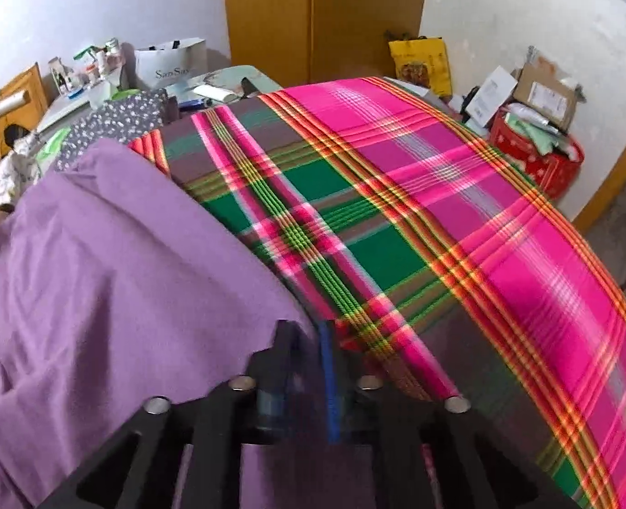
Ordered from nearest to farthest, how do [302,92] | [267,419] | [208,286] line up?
[267,419] < [208,286] < [302,92]

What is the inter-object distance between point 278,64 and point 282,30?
6.11 inches

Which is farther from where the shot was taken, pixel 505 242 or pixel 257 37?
pixel 257 37

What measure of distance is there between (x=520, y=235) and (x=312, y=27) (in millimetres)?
912

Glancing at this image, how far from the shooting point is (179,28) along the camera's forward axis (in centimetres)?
100.9

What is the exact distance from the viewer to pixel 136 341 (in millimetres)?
120

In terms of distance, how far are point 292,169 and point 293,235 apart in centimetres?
6.3

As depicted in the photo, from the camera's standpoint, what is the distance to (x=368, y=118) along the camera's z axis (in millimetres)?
253

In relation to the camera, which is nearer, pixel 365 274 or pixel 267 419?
pixel 267 419

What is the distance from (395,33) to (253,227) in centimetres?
118.1

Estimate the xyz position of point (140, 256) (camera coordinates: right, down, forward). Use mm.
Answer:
(-104, 1, 148)

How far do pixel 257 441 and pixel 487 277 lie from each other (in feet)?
0.537

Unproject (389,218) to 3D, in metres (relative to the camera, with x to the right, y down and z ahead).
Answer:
(0.051, -0.024, 0.180)

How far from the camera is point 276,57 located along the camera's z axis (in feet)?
2.890

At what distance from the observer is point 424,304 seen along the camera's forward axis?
0.485ft

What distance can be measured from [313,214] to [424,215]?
0.077 meters

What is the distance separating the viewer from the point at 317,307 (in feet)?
0.477

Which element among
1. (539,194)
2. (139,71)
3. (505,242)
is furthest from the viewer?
(139,71)

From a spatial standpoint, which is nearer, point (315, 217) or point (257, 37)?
point (315, 217)

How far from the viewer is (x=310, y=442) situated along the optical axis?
98 mm

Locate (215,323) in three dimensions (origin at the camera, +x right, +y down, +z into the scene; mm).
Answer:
(-47, 33, 127)

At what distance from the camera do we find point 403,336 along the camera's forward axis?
13.8 cm

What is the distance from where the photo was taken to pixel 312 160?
21.2cm
